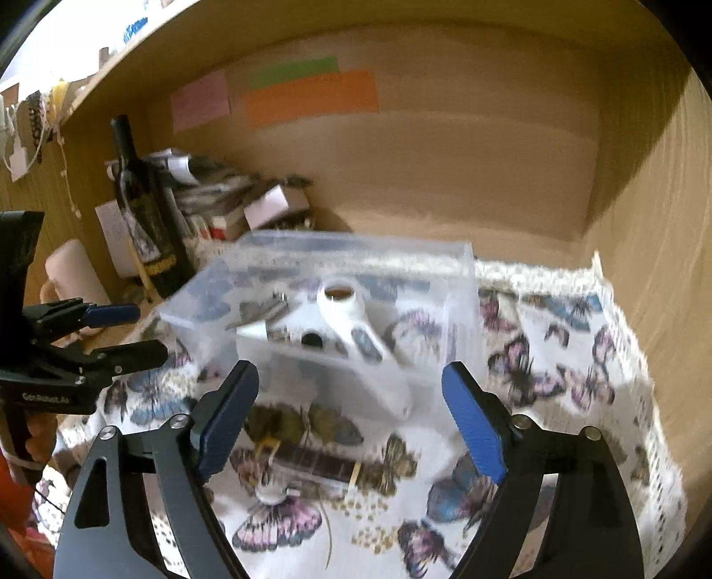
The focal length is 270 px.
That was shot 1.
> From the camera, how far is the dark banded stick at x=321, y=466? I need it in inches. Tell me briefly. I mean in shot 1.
Around 6.3 inches.
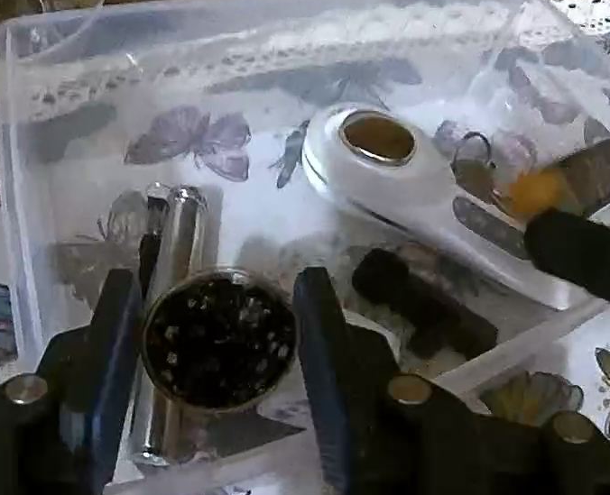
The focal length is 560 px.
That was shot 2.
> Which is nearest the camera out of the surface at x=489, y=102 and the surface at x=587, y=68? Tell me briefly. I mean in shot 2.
Pretty sure it's the surface at x=587, y=68.
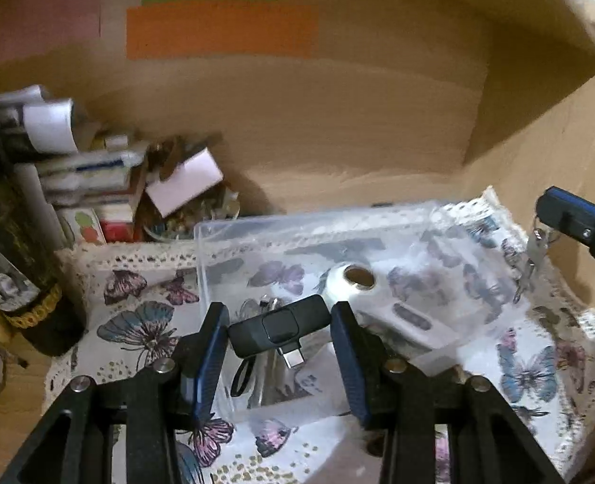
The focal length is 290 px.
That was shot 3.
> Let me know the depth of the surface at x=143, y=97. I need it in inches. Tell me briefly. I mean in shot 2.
I'd say 9.7 inches.
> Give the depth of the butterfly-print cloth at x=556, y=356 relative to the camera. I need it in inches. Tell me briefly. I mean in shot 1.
The butterfly-print cloth at x=556, y=356 sits about 8.2 inches away.
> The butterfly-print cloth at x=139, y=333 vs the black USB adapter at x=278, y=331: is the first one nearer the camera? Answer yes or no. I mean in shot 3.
no
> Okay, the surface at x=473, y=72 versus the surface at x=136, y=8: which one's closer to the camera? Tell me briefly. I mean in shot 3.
Looks like the surface at x=136, y=8.
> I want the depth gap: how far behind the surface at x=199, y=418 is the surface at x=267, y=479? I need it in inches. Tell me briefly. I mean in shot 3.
That's about 3.3 inches.
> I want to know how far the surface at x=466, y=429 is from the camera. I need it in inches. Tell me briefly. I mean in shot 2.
It's roughly 3.0 inches from the lens.
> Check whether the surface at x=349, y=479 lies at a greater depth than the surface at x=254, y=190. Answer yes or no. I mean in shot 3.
no
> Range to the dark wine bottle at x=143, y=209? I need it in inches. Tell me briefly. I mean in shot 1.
Close to 10.9 inches.
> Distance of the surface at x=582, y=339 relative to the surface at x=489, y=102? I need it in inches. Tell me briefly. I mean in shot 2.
About 5.8 inches.
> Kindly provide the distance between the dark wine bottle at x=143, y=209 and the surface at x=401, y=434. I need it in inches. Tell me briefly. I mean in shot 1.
15.4 inches
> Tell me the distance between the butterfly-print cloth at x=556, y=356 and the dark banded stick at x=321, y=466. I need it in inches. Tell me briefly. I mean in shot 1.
Best guess: 9.2 inches.
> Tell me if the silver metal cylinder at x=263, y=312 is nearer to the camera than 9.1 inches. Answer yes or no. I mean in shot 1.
no
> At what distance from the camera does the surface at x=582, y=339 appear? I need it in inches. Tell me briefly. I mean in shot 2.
The camera is 8.8 inches from the surface at x=582, y=339.
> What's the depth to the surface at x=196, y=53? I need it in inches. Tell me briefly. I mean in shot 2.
8.9 inches from the camera.
